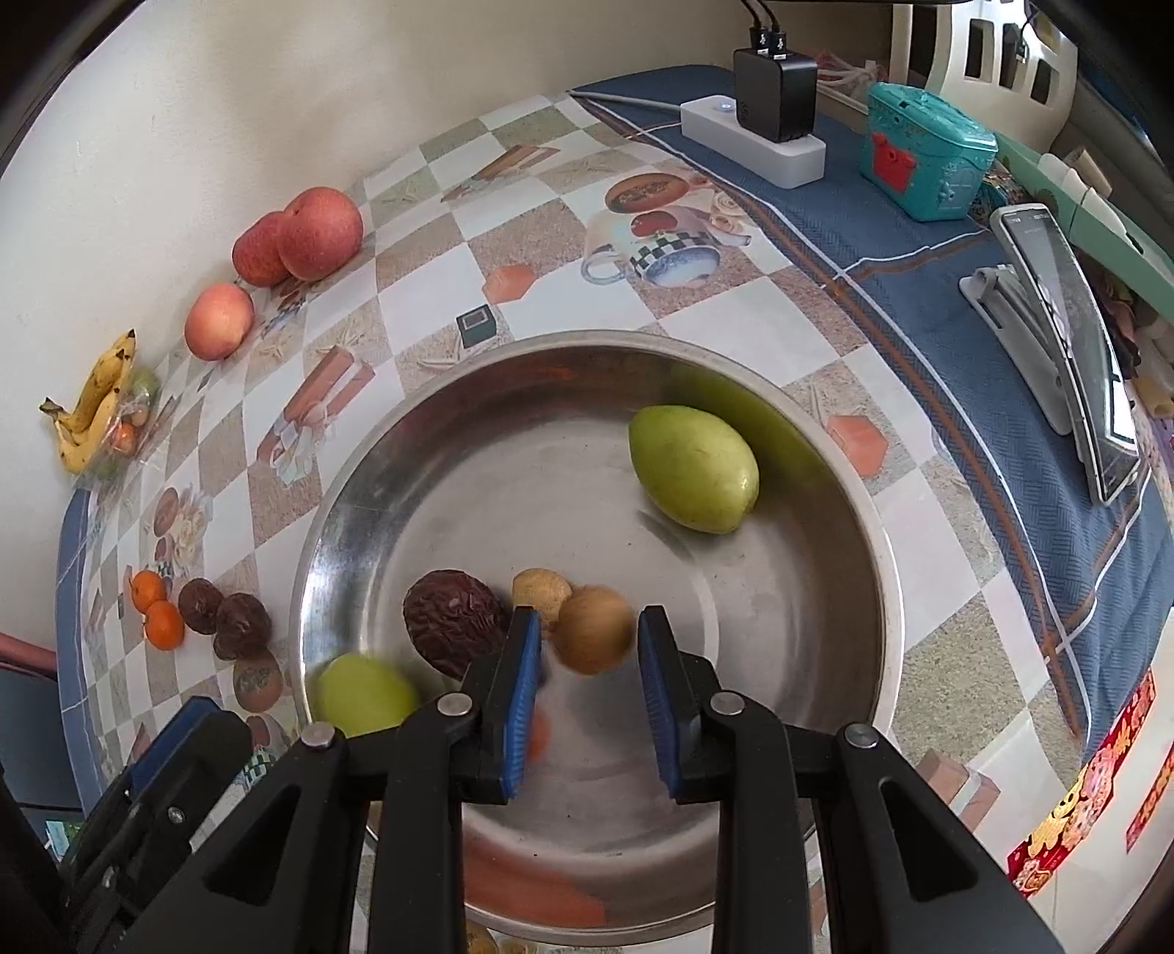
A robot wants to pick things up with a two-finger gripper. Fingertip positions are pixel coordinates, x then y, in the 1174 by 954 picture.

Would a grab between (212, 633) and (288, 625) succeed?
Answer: No

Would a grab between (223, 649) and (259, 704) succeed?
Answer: No

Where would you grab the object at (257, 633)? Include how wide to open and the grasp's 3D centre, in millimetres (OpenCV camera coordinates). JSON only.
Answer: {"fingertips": [[244, 691], [264, 571]], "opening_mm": 73, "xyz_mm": [-187, 72, 195]}

